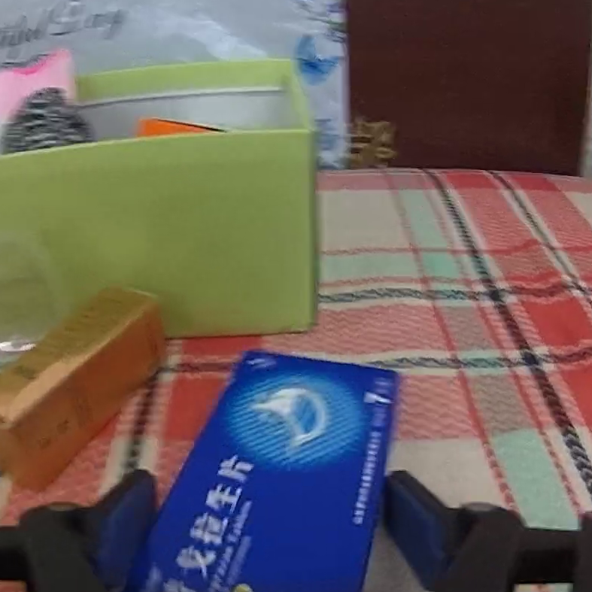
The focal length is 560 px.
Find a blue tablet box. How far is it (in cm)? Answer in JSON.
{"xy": [264, 531], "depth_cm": 11.9}
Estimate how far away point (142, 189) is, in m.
0.19
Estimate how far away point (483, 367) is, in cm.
21.4
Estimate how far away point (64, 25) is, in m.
0.34
